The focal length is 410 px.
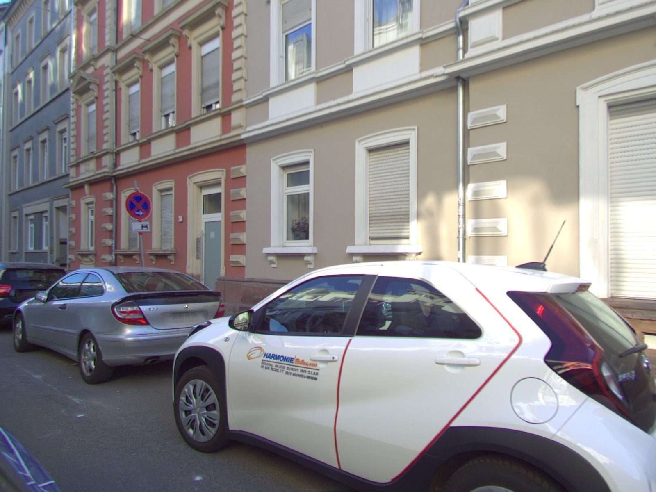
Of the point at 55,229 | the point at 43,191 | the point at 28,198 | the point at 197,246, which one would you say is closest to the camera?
the point at 197,246

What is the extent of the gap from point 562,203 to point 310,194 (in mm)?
5600

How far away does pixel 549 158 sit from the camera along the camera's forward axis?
541cm

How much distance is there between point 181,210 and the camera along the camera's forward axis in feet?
38.8

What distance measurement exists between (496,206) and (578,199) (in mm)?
1048

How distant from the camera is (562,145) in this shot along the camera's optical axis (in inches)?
210

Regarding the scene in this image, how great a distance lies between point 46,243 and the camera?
20.6m

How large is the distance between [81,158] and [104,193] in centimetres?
264

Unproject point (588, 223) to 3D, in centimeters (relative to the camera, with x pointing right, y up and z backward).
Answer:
(331, 27, -510)

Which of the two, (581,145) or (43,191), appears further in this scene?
(43,191)

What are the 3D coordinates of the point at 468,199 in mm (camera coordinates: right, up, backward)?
(2199, 712, -6332)

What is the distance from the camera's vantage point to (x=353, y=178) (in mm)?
7808

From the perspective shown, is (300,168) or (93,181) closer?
(300,168)

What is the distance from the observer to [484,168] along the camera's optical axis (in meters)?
5.99

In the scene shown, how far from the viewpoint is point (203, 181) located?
36.7 ft

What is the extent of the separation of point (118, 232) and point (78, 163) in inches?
154

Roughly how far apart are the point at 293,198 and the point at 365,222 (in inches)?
102

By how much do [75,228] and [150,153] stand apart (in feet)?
20.5

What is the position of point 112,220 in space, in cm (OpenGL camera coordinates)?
(-758, 88, -1463)

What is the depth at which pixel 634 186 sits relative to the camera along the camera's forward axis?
16.6 feet

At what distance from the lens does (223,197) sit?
485 inches

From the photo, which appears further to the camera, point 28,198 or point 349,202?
point 28,198

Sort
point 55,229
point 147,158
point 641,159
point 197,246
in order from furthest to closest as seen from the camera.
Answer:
point 55,229 > point 147,158 > point 197,246 > point 641,159
